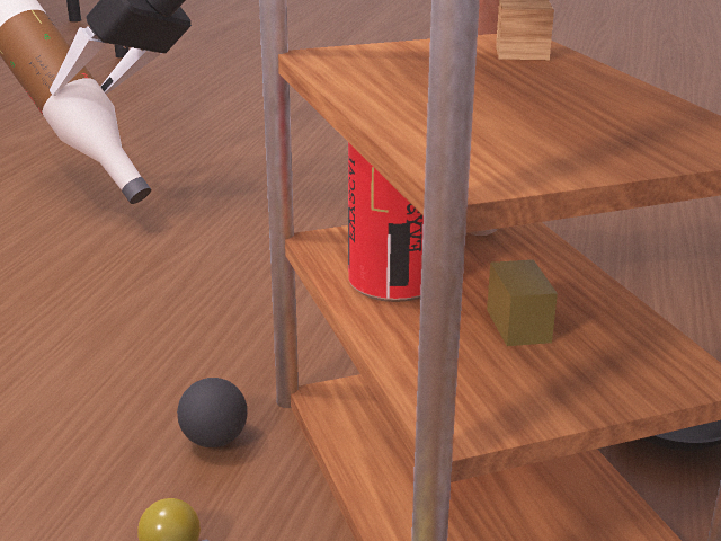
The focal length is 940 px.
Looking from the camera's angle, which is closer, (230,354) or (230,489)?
(230,489)

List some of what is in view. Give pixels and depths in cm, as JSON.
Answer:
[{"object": "bottle", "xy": [74, 102], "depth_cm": 110.4}, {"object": "block", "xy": [524, 29], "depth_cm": 66.2}, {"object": "ball", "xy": [212, 413], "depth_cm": 74.2}]

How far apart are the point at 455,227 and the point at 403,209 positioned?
0.198 metres

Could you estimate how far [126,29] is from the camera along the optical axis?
1.050 m

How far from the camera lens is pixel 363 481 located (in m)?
0.715

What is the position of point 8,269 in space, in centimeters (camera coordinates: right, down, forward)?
(-39.6, -0.1, 106.0)

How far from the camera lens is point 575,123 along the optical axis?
54.4 cm

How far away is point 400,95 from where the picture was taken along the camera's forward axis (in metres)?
0.593

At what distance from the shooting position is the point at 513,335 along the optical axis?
1.983ft

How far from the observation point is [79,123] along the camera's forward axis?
1104 mm

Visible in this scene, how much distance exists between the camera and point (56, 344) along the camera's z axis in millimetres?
918

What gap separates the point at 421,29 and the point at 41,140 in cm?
99.4

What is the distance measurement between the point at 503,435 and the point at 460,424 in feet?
0.082

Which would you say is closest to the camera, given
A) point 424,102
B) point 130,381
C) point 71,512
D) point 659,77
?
point 424,102

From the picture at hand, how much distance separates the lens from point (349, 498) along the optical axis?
698 mm

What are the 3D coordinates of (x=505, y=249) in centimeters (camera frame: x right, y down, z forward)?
(11.3, -1.6, 73.6)

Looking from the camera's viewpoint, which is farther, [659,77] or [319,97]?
[659,77]

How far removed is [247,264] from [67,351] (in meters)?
0.243
